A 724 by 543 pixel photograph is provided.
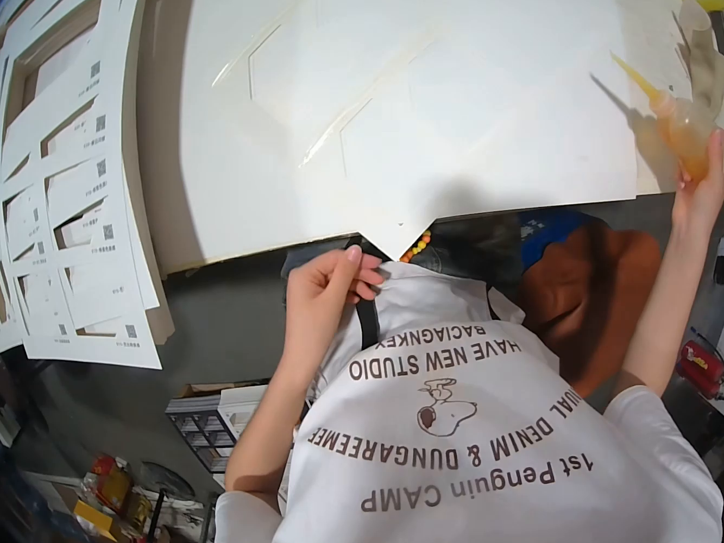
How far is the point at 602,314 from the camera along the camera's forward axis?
542 mm

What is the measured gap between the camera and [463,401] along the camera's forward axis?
0.721 feet

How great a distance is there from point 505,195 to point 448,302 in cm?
12.6

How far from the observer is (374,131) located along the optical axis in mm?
277

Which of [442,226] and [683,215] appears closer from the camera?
[683,215]

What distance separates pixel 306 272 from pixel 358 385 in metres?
0.11

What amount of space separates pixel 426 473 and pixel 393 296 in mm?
201

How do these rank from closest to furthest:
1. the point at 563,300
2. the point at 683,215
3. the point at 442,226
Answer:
the point at 683,215 → the point at 442,226 → the point at 563,300

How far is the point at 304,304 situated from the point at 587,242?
26.00 inches

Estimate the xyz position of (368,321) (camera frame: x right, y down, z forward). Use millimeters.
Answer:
(6, 53, 350)

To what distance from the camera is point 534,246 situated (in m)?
0.79

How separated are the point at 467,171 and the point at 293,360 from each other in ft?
0.77

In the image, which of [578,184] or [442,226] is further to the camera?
[442,226]

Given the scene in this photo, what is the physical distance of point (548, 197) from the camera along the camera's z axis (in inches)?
11.46

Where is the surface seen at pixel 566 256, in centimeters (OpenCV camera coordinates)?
(45.3, -3.5, 64.1)

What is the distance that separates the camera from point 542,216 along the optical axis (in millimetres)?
850

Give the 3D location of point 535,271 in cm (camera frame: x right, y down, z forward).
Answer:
(38.3, 0.0, 66.7)

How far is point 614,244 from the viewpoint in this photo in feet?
1.89

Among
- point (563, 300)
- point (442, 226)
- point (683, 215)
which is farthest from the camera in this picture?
point (563, 300)

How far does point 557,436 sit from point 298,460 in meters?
0.19

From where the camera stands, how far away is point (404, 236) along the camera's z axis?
1.009 feet

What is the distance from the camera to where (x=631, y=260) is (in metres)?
0.53

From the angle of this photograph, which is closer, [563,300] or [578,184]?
[578,184]
